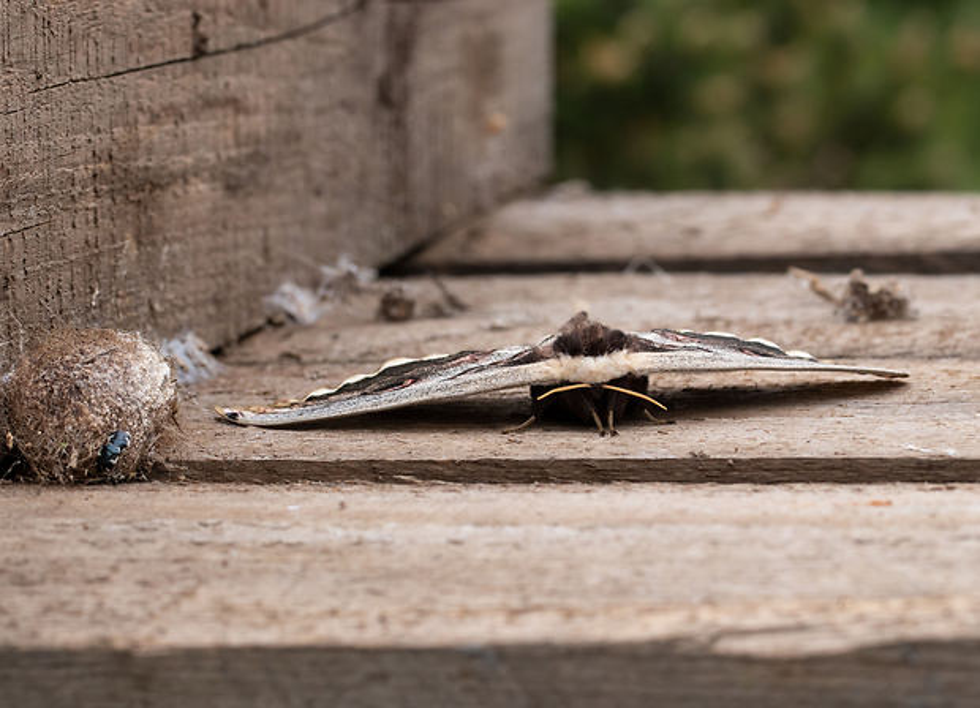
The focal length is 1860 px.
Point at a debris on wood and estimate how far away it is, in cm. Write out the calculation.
Pixel: (860, 297)
Endpoints: (789, 272), (909, 310)
Size in the image = sqrt((909 - 789)^2 + (310 - 272)^2) = 126 px
True size ≈ 2.8 cm
Distance = focal length * true size / size in the image = 1860 * 2.8 / 126 = 41.3 cm
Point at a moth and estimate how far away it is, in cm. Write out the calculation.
Pixel: (552, 375)
Endpoints: (215, 408), (903, 375)
Size in the image = sqrt((903 - 215)^2 + (408 - 375)^2) = 689 px
True size ≈ 12.7 cm
Distance = focal length * true size / size in the image = 1860 * 12.7 / 689 = 34.3 cm
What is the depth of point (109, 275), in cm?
36.2
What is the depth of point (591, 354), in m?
0.345
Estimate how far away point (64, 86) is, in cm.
34.3
